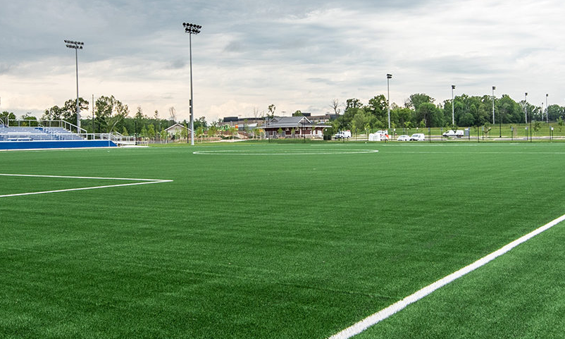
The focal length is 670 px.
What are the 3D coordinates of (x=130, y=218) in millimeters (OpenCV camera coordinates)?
(-2090, 673, 8984)

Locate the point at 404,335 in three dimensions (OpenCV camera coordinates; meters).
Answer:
(0.66, 0.95, 4.08)

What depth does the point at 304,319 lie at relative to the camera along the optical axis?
431 centimetres

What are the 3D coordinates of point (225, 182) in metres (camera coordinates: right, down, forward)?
(-1.35, 0.31, 15.40)

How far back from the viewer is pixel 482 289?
5.37 m

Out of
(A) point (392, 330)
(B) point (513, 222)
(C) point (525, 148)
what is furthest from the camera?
(C) point (525, 148)

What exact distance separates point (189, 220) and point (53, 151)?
141ft

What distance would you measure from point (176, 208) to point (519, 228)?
4.58 metres

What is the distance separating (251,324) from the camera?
4162 mm

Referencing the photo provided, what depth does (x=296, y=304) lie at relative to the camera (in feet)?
15.4

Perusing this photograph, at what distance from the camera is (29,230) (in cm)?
763

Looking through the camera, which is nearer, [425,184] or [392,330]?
[392,330]

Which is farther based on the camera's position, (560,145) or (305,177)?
(560,145)

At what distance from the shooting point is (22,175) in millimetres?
17501

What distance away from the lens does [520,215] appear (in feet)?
33.1

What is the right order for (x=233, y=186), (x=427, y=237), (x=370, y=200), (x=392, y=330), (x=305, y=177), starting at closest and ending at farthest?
1. (x=392, y=330)
2. (x=427, y=237)
3. (x=370, y=200)
4. (x=233, y=186)
5. (x=305, y=177)

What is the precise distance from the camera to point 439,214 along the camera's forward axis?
9936mm

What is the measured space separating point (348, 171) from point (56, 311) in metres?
15.9

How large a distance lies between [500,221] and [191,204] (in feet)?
14.5

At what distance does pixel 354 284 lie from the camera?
17.6 feet

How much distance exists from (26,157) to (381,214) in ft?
89.3

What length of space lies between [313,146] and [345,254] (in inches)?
1968

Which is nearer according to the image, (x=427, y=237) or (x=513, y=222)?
(x=427, y=237)
